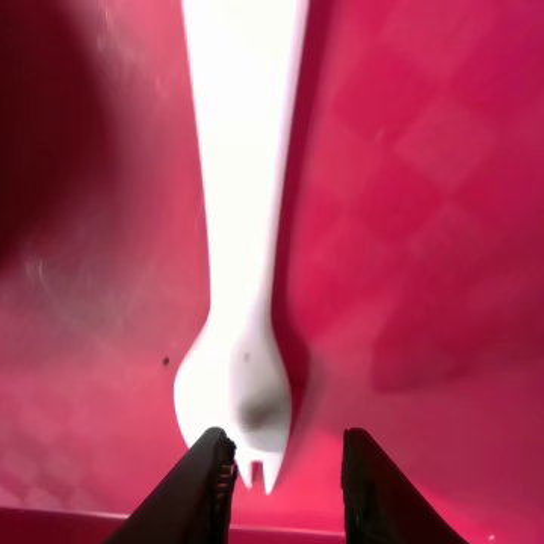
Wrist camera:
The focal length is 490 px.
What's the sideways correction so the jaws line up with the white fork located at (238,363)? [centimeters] Around 1.1 centimeters to the left.
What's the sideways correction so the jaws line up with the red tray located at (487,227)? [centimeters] Around 3.5 centimeters to the right.
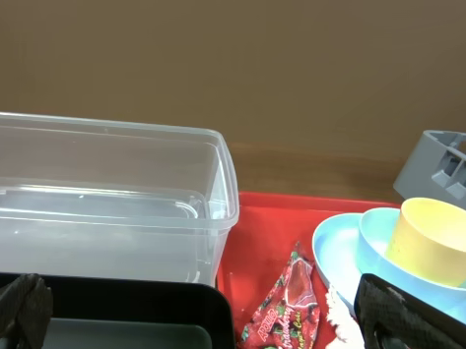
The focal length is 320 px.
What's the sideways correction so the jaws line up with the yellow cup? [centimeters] Around 21.5 centimeters to the right.
